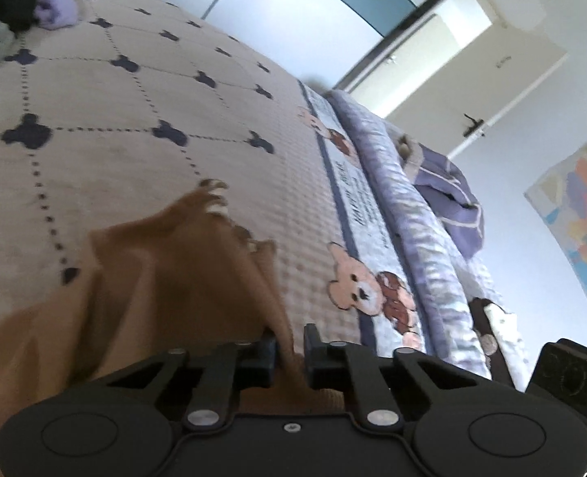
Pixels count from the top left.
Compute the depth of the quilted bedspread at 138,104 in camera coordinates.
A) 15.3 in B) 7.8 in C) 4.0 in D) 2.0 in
A
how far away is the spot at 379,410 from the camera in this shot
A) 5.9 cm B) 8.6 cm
A
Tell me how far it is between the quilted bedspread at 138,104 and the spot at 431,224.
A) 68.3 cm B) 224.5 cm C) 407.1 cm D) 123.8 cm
A
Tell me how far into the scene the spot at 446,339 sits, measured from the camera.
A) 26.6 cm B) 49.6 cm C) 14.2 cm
B
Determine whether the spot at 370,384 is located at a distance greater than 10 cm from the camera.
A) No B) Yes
A
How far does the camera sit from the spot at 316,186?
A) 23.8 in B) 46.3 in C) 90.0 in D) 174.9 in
A
